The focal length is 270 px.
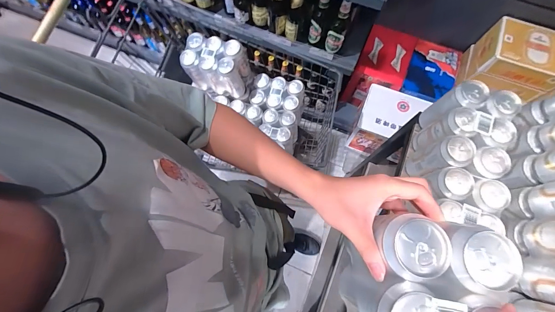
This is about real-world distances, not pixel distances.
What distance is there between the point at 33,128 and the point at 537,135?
77.3 cm

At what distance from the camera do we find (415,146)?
2.196 feet

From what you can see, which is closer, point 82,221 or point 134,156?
point 82,221

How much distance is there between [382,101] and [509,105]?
2.571 ft

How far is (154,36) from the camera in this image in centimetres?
148.4

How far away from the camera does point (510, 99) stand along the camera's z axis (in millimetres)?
547

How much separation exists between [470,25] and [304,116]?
3.010ft

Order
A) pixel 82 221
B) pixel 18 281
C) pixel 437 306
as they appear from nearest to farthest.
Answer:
1. pixel 18 281
2. pixel 82 221
3. pixel 437 306

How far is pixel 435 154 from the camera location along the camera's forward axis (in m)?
0.560

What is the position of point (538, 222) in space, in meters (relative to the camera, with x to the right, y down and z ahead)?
(0.442, 0.112, 0.456)

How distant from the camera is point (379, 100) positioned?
1318 millimetres

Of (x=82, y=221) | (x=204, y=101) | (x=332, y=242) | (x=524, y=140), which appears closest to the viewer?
(x=82, y=221)

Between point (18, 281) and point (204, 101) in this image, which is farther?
point (204, 101)

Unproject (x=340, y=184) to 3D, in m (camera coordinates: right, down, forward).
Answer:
(0.071, 0.032, 0.305)

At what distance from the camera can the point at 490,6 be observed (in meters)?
1.139

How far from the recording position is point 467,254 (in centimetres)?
25.8

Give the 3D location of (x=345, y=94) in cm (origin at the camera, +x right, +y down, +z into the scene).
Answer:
(38.5, -35.2, 153.3)

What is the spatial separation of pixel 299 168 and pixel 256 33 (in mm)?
1008

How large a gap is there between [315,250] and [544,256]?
3.523 ft

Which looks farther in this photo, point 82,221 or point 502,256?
point 502,256

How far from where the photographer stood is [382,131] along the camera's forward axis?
126.1 cm

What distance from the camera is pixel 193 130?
1.245ft

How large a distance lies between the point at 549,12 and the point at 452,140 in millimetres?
1053
